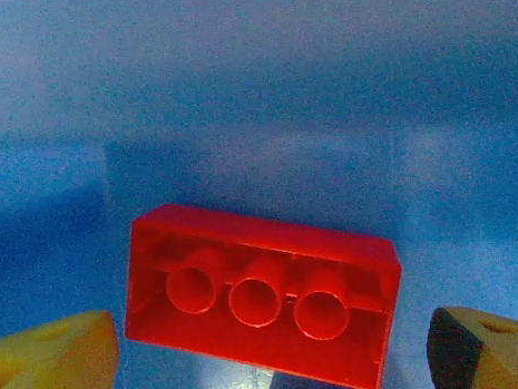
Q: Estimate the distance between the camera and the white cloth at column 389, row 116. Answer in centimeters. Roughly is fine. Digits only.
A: White cloth not visible
